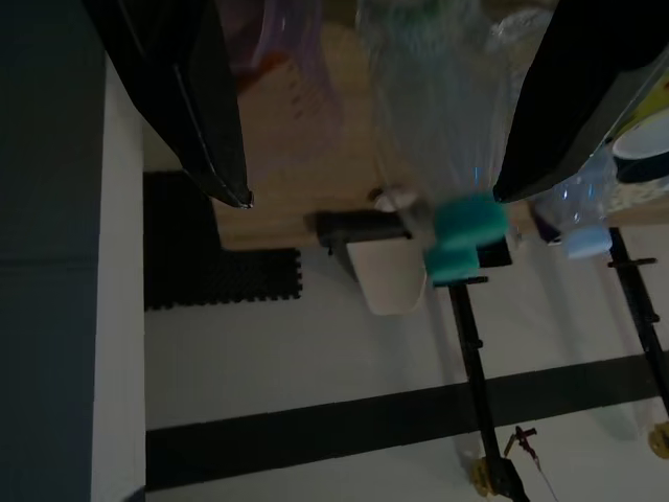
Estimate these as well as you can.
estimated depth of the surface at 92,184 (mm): 371
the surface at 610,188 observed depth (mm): 299
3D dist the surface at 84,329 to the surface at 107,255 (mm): 72
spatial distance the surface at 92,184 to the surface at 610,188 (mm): 426
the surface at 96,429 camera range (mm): 317
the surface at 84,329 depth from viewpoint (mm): 332
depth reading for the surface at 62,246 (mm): 352
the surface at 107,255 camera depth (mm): 372
